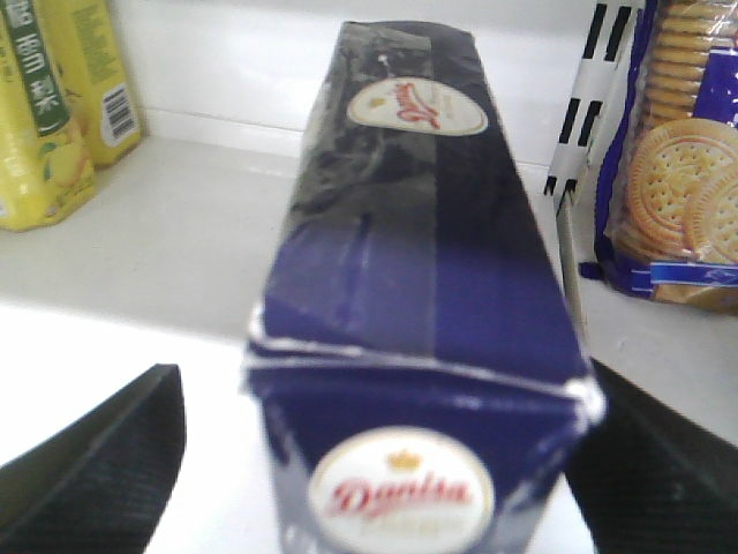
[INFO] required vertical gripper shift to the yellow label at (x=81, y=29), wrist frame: 74 millimeters up
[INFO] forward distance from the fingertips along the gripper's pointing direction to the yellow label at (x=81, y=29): 224 millimeters
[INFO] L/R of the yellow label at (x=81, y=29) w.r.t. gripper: left
